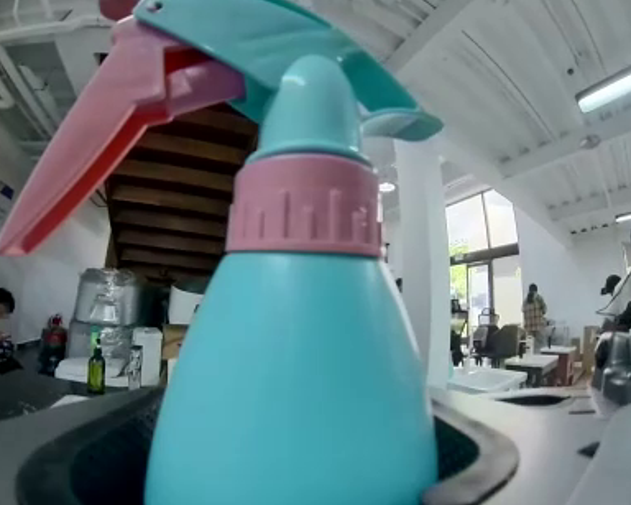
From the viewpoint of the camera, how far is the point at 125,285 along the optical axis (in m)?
1.526

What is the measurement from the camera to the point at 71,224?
8.402 feet

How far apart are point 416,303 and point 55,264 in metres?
4.199

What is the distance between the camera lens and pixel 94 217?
10.309 feet

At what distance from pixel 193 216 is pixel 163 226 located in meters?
0.318

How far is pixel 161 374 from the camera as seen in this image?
115.7 cm

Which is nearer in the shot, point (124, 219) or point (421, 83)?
point (421, 83)

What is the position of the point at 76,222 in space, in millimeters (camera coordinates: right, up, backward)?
(-3490, 501, -2672)

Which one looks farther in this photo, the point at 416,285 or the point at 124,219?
the point at 124,219

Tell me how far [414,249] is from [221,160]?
163.5cm

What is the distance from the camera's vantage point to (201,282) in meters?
1.707

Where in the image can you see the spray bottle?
(294, 410)

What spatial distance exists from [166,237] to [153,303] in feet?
2.752

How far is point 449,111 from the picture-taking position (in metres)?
1.912

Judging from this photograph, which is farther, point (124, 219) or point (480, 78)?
point (124, 219)

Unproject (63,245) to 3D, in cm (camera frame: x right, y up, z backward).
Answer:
(-348.8, 15.1, -243.1)

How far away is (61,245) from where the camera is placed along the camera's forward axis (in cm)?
239.7

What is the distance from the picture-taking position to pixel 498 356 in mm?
2704
